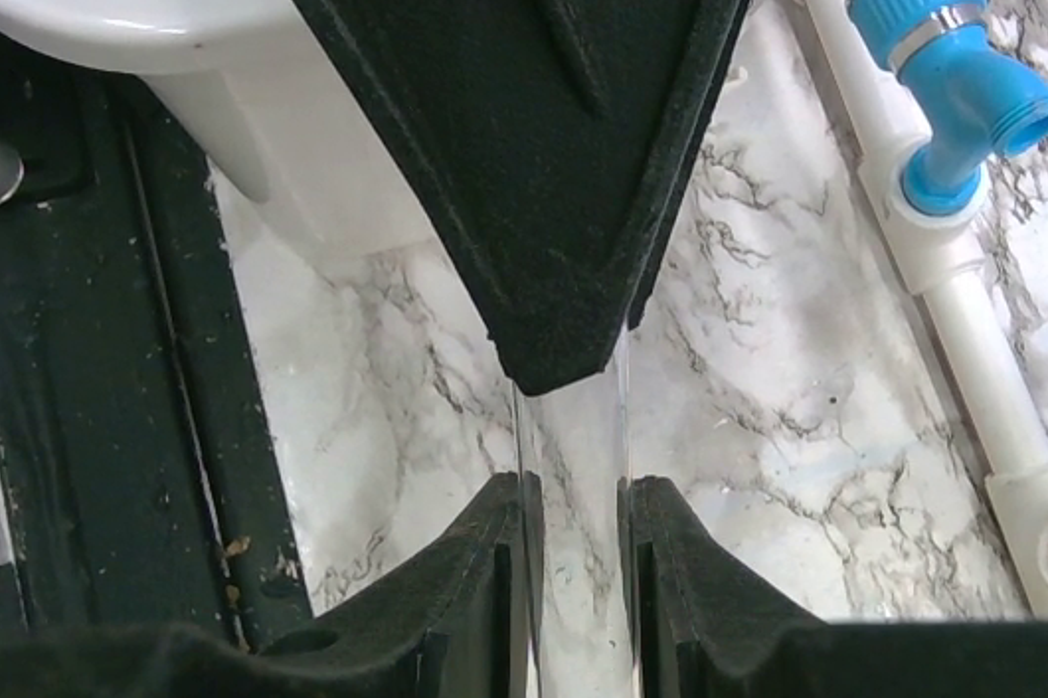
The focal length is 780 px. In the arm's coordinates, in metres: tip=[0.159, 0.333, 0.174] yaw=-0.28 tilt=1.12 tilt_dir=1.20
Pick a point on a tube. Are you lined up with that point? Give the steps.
Tube: pixel (570, 625)
Spot straight below the gripper: (586, 494)
Error right in the picture ≈ -0.005 m
Error up in the picture ≈ -0.023 m
Picture right, in the arm's axes = (cos(yaw), sin(yaw)) = (cos(-0.28), sin(-0.28)) = (0.961, -0.276)
Picture up, in the arm's axes = (-sin(yaw), cos(yaw)) = (0.276, 0.961)
Move = error right × picture right + error up × picture up = -0.005 × (0.961, -0.276) + (-0.023) × (0.276, 0.961) = (-0.011, -0.021) m
New position = tip + move = (0.159, 0.333) + (-0.011, -0.021) = (0.148, 0.312) m
Length of the move = √((-0.011)² + (-0.021)²) = 0.024 m
Lined up (within 0.02 m)? 0.024 ≥ 0.02, so no
